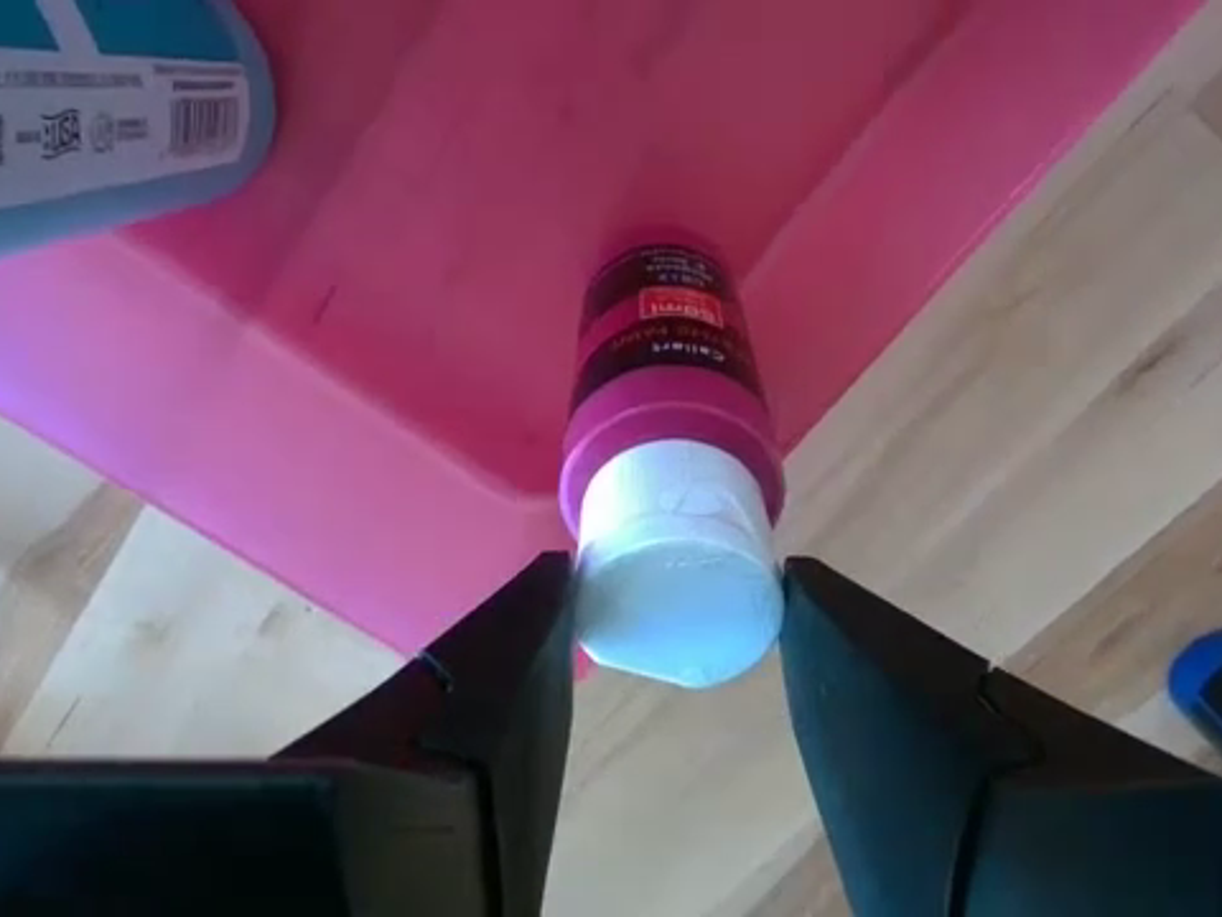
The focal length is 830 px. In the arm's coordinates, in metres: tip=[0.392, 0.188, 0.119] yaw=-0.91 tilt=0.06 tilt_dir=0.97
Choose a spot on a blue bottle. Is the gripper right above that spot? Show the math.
Blue bottle: pixel (6, 126)
Where the gripper would land: (679, 608)
Error right in the picture ≈ -0.081 m
Error up in the picture ≈ 0.060 m
Picture right, in the arm's axes = (cos(yaw), sin(yaw)) = (cos(-0.91), sin(-0.91)) = (0.614, -0.790)
Picture up, in the arm's axes = (-sin(yaw), cos(yaw)) = (0.790, 0.614)
Move = error right × picture right + error up × picture up = -0.081 × (0.614, -0.790) + 0.060 × (0.790, 0.614) = (-0.002, 0.101) m
Goal = tip + move = (0.392, 0.188) + (-0.002, 0.101) = (0.390, 0.289) m
Distance to move = √((-0.002)² + 0.101²) = 0.101 m
Lined up (within 0.02 m)? 0.101 ≥ 0.02, so no
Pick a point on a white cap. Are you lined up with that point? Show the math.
White cap: pixel (681, 602)
Where the gripper would land: (679, 608)
Error right in the picture ≈ -0.001 m
Error up in the picture ≈ 0.004 m
Picture right, in the arm's axes = (cos(yaw), sin(yaw)) = (cos(-0.91), sin(-0.91)) = (0.614, -0.790)
Picture up, in the arm's axes = (-sin(yaw), cos(yaw)) = (0.790, 0.614)
Move = error right × picture right + error up × picture up = -0.001 × (0.614, -0.790) + 0.004 × (0.790, 0.614) = (0.003, 0.003) m
Goal = tip + move = (0.392, 0.188) + (0.003, 0.003) = (0.395, 0.191) m
Distance to move = √(0.003² + 0.003²) = 0.004 m
Lined up (within 0.02 m)? 0.004 < 0.02, so yes
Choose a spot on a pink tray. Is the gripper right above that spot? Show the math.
Pink tray: pixel (288, 352)
Where the gripper would land: (679, 608)
Error right in the picture ≈ -0.090 m
Error up in the picture ≈ 0.018 m
Picture right, in the arm's axes = (cos(yaw), sin(yaw)) = (cos(-0.91), sin(-0.91)) = (0.614, -0.790)
Picture up, in the arm's axes = (-sin(yaw), cos(yaw)) = (0.790, 0.614)
Move = error right × picture right + error up × picture up = -0.090 × (0.614, -0.790) + 0.018 × (0.790, 0.614) = (-0.041, 0.082) m
Goal = tip + move = (0.392, 0.188) + (-0.041, 0.082) = (0.351, 0.270) m
Distance to move = √((-0.041)² + 0.082²) = 0.092 m
Lined up (within 0.02 m)? 0.092 ≥ 0.02, so no
